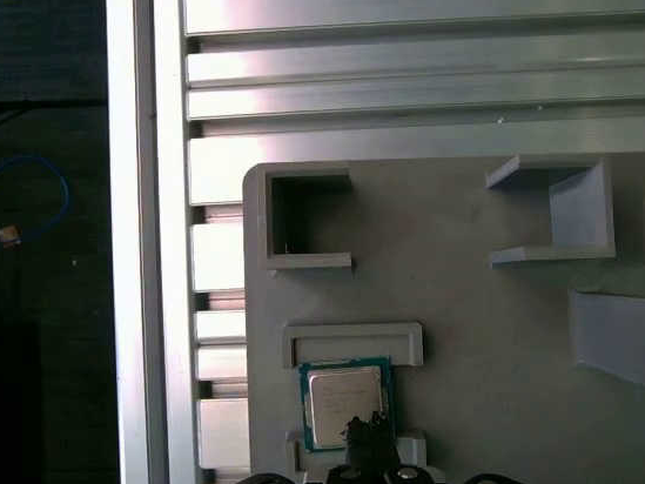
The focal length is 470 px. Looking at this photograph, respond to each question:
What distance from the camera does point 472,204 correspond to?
0.201 meters

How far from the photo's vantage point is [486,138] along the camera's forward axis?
20.8 cm

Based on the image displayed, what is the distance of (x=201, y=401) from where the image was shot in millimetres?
210

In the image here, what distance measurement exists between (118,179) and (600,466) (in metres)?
0.250

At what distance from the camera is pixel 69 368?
3.533ft

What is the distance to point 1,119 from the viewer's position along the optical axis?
1007mm

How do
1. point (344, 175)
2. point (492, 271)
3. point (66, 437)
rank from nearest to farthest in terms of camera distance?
point (344, 175)
point (492, 271)
point (66, 437)

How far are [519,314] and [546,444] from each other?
57 mm

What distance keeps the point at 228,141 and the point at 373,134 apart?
0.217ft

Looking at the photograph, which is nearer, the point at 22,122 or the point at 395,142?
the point at 395,142

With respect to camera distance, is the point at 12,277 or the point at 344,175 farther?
the point at 12,277

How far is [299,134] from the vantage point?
21.5 cm

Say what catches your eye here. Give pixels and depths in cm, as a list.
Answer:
- grey holder plate [494,356]: 19.6 cm
- cpu [340,394]: 18.5 cm

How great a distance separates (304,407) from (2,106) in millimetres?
1072

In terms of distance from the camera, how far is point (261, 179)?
16.9 cm

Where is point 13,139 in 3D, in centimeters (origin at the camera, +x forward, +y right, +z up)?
(113.2, -73.2, 24.4)

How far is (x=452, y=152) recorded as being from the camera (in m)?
0.209

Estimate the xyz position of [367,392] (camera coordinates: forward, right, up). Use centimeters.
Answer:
(18.5, 1.8, -6.1)
